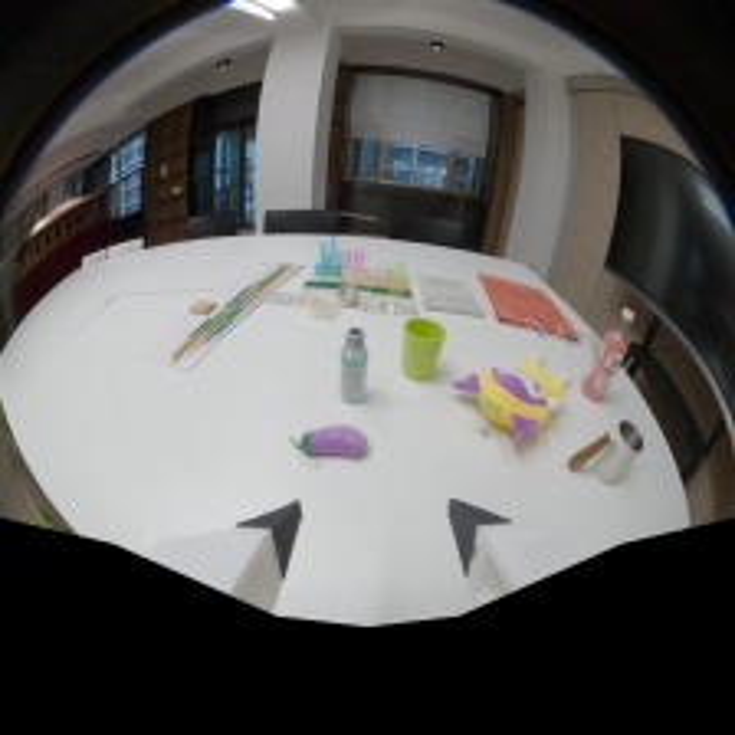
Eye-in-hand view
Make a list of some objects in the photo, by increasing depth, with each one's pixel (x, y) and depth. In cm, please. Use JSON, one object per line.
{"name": "purple eggplant toy", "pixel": [329, 441], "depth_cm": 35.4}
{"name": "yellow purple plush toy", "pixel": [523, 398], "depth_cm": 36.8}
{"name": "clear spray bottle", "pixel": [356, 349], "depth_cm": 39.2}
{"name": "green plastic cup", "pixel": [421, 336], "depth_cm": 50.6}
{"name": "gray notebook", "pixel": [438, 293], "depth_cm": 79.9}
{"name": "red folder", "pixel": [516, 303], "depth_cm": 81.7}
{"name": "black chair", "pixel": [277, 221], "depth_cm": 153.1}
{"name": "black chair", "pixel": [401, 228], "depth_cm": 167.7}
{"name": "black chair", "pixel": [224, 224], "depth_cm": 170.5}

